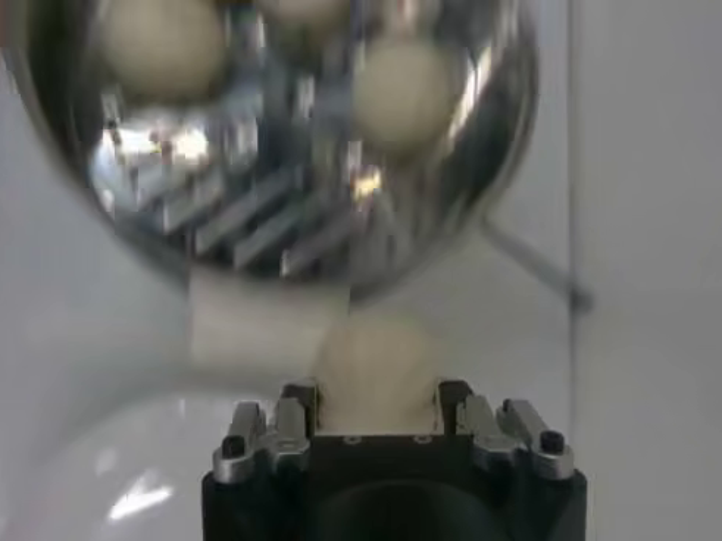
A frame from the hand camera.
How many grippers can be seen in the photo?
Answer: Just one
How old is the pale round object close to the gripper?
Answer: I can't tell its age from the photo.
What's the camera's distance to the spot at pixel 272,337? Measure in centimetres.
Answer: ~26.3 centimetres
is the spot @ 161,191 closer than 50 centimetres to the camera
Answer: yep
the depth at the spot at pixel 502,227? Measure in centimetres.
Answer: ~51.0 centimetres
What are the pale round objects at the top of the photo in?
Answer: They are in a shiny metal bowl.
